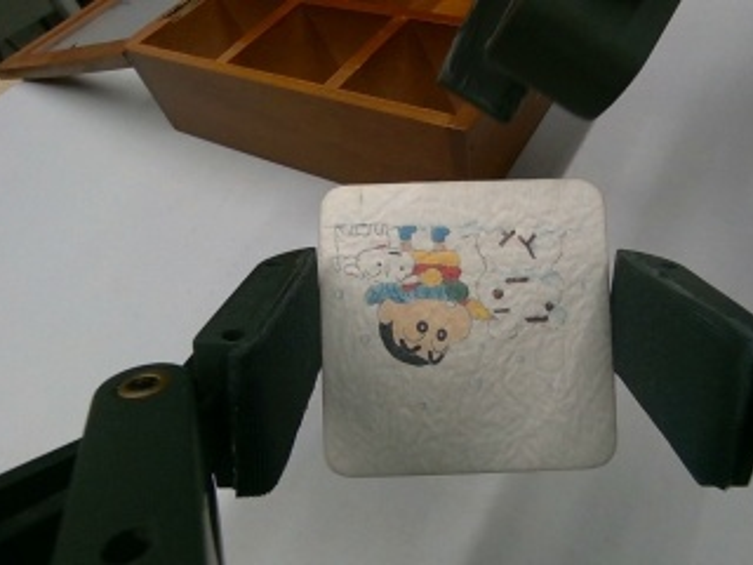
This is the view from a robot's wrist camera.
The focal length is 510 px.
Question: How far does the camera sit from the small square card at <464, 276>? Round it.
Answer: 9 centimetres.

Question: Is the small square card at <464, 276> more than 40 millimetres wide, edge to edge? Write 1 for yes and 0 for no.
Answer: 1

